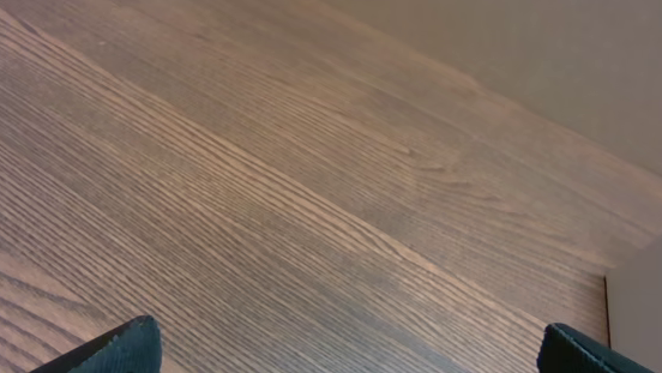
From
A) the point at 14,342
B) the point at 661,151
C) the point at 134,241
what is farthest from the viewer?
the point at 661,151

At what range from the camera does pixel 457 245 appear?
1.058ft

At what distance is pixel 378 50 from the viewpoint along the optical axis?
553mm

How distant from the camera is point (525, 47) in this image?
1.699ft

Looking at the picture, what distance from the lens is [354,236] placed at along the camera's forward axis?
30.0cm

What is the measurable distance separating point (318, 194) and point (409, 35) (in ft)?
1.225

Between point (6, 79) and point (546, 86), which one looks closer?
point (6, 79)

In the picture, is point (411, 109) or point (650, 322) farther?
point (411, 109)

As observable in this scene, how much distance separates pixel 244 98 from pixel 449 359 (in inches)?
11.52

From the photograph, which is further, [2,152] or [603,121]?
[603,121]

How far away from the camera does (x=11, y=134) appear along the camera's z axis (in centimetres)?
28.5

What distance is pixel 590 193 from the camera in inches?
17.30

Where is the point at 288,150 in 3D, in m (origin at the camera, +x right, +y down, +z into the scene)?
(-0.037, -0.032, 0.351)

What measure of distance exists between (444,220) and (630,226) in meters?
0.248

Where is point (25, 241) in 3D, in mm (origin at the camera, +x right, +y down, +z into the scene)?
(-177, 32, 233)

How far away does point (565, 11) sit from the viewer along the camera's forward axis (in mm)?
475

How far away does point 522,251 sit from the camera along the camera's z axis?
0.339m

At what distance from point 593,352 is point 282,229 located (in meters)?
0.231

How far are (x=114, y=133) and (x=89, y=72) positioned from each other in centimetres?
8.5

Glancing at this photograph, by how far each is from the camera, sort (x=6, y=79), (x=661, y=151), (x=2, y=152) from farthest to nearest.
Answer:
(x=661, y=151)
(x=6, y=79)
(x=2, y=152)

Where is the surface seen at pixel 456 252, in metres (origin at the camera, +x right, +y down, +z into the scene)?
(0.104, 0.055, 0.316)

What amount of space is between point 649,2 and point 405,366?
19.59 inches

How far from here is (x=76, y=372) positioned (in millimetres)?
68
